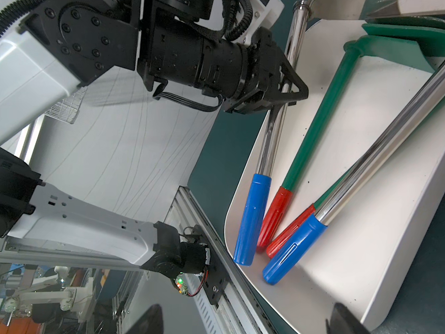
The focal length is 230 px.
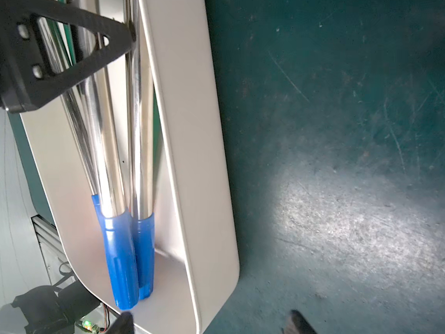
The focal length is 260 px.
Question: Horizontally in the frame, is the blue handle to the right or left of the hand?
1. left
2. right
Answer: 1

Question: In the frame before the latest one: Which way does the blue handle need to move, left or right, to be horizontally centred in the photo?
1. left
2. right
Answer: 1

